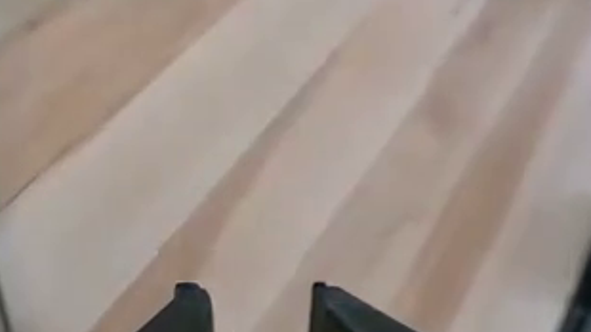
Prompt: Find out if point [416, 275] is farther than 18 cm from the camera
Answer yes or no.
Response: Yes.

Prompt: What is the distance between the camera and point [90, 323]?
Response: The distance from the camera to point [90, 323] comes out to 19.1 cm.

Prompt: Pick the nearer of point [115, 145] and point [569, 300].
Response: Looking at point [115, 145] and point [569, 300], the camera sits closer to point [115, 145].

Prompt: Report the point-to-point distance between point [115, 145] and point [90, 323].
Response: The distance of point [115, 145] from point [90, 323] is about 6.1 cm.

Prompt: What is the depth value of point [79, 231]?
Response: Point [79, 231] is at a depth of 19.5 cm.

Prompt: As seen in the photo, which lies farther from the camera: point [132, 157] or point [570, 42]?
Response: Comparing point [132, 157] with point [570, 42], the object at greater depth is point [570, 42].

Prompt: Please determine how far apart point [570, 42] and point [79, 231] are.
Response: Measured in 3D, the distance from point [570, 42] to point [79, 231] is 32.5 cm.

